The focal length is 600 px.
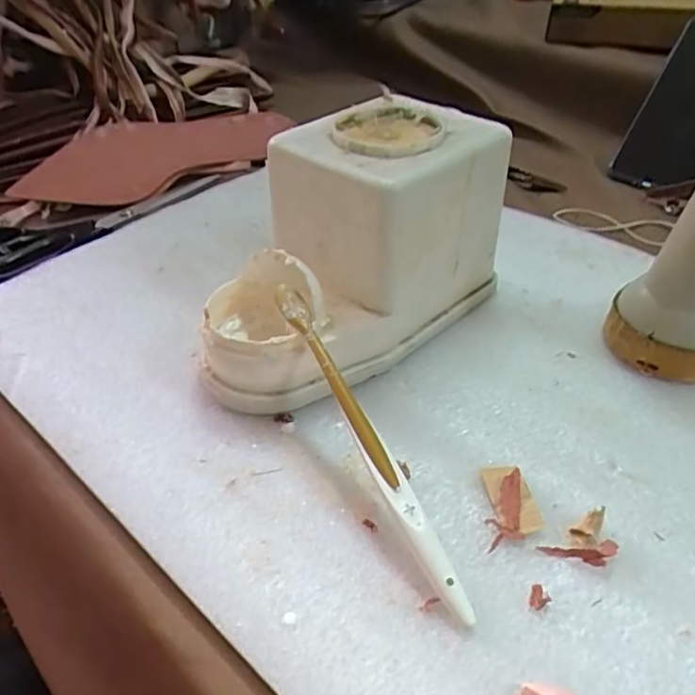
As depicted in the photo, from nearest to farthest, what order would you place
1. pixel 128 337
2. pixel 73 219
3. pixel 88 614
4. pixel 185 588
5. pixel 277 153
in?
1. pixel 185 588
2. pixel 88 614
3. pixel 277 153
4. pixel 128 337
5. pixel 73 219

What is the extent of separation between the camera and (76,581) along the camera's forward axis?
30.6 centimetres

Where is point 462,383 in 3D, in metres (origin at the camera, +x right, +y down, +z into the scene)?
(0.067, 0.021, 0.350)

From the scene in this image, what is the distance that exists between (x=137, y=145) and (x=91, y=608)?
16.49 inches

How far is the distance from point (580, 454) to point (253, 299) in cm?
20.3

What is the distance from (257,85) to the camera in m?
0.673

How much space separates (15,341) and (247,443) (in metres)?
0.176

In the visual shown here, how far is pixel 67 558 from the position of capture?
309 millimetres

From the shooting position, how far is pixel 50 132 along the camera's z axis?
0.561m

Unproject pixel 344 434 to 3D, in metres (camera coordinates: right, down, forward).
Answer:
(-0.002, 0.047, 0.326)

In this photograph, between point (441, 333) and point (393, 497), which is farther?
point (441, 333)

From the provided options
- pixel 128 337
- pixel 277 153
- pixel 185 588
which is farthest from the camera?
pixel 128 337

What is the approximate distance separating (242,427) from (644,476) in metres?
0.208

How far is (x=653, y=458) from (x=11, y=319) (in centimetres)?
39.4

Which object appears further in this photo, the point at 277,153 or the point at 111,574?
the point at 277,153

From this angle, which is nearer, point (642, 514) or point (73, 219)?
point (642, 514)

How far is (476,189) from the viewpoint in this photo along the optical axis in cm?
34.9

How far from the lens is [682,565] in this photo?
0.263 meters

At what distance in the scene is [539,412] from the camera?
331 mm

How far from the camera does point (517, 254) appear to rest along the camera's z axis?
43.7cm

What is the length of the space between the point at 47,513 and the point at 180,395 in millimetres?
92

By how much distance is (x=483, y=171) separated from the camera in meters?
0.344

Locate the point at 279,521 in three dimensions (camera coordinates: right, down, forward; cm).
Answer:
(-3.3, 8.3, 28.8)
